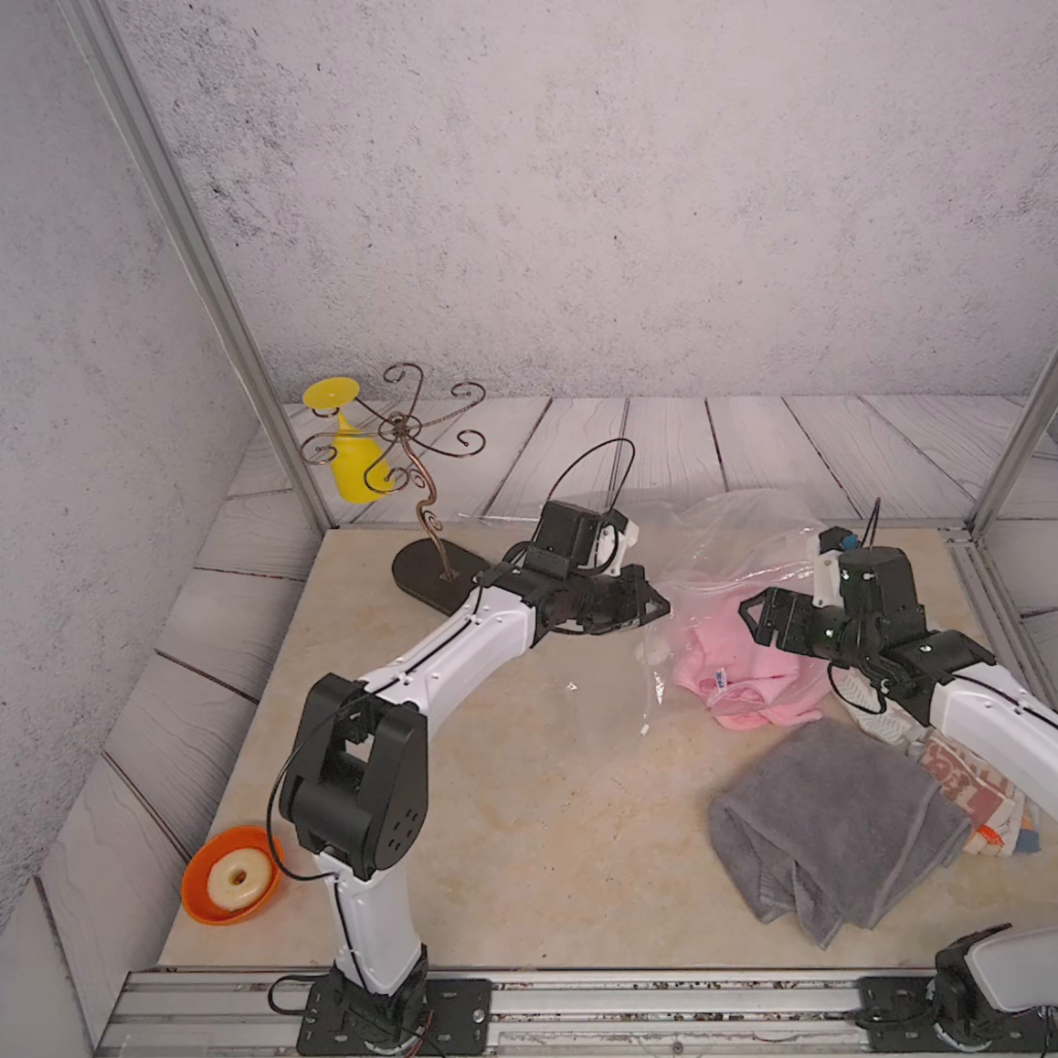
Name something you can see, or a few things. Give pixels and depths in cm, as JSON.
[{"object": "grey folded towel", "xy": [830, 830], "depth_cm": 83.4}, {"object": "brown wire jewellery stand", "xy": [402, 427], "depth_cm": 92.0}, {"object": "yellow plastic goblet", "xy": [358, 460], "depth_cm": 98.1}]
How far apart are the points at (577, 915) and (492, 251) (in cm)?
84.7
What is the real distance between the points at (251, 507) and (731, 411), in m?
0.754
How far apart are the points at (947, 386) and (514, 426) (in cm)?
68.3
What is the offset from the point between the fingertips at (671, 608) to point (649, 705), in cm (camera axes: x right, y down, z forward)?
-3.0, 11.4, -4.9
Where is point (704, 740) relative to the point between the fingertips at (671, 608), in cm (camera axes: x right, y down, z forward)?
5.4, 18.8, 8.8
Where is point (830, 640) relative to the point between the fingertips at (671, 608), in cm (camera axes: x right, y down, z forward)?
15.3, 2.5, -15.8
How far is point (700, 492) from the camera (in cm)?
121.6
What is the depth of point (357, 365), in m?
1.032
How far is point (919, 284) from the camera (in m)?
0.948
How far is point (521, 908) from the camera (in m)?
0.826
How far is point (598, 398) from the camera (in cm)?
108.8
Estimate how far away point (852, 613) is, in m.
0.671
